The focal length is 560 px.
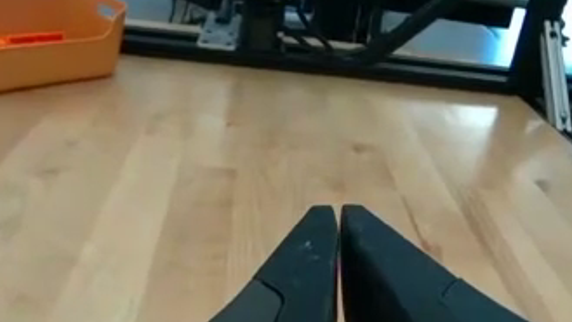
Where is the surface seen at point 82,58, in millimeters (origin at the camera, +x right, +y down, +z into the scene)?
(-222, -112, 607)

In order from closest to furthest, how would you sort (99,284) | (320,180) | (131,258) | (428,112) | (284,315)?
1. (284,315)
2. (99,284)
3. (131,258)
4. (320,180)
5. (428,112)

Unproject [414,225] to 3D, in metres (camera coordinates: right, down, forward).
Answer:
(0.099, 0.049, 0.436)

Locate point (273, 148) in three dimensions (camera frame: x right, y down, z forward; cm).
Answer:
(-1.2, -1.2, 52.8)

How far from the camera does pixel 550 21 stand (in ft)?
2.378

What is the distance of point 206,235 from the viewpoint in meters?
0.392

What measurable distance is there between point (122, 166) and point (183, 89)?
0.194 m

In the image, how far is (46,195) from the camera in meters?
0.412

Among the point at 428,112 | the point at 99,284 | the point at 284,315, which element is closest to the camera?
the point at 284,315

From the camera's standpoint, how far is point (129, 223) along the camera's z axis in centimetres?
39.4

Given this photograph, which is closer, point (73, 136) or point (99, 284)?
point (99, 284)

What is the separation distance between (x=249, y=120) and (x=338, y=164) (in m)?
0.117

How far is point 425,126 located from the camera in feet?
2.044

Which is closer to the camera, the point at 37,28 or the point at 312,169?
the point at 312,169

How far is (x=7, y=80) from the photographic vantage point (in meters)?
0.563

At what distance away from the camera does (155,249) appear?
371 mm

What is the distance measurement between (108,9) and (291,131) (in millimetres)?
278

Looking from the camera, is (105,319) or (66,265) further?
(66,265)

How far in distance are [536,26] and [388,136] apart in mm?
305

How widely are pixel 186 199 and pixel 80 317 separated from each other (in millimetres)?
139

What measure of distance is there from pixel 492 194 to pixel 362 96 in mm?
236

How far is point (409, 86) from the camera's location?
0.747 m

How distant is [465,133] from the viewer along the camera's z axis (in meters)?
0.621
